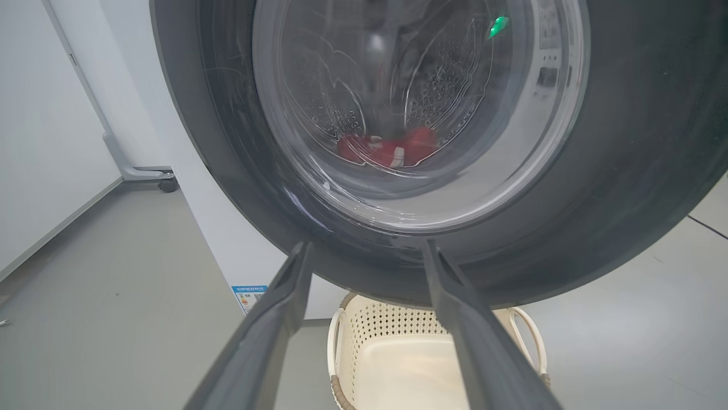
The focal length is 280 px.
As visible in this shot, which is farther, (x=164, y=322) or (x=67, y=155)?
(x=67, y=155)

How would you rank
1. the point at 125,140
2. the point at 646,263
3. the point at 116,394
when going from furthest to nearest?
the point at 125,140
the point at 646,263
the point at 116,394

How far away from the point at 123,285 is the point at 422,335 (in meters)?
0.663

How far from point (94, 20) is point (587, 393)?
132.4 cm

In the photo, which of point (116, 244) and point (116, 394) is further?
point (116, 244)

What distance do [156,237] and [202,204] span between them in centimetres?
52.3

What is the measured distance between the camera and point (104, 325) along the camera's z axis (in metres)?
0.540

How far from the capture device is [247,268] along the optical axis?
1.477 feet

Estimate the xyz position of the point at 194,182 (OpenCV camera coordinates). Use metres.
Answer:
(-0.213, -0.019, 0.358)

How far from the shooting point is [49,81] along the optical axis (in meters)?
0.681

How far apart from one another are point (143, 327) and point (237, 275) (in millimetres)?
270

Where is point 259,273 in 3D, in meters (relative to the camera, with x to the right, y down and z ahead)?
(-0.166, 0.123, 0.457)

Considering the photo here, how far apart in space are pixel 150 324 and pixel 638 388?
34.57 inches

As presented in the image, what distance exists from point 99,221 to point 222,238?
0.716 metres

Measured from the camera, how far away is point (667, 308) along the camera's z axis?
0.549 meters

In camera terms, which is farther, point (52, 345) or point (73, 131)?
point (73, 131)

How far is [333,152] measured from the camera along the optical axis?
1.302 ft

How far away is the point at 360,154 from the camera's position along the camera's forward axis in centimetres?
40.7

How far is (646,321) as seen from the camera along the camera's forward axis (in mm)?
528

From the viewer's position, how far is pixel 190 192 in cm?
36.5

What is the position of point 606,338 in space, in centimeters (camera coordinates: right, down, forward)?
(45.5, 26.3, 50.3)

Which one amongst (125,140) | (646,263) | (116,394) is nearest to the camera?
(116,394)

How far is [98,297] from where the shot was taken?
0.597 meters
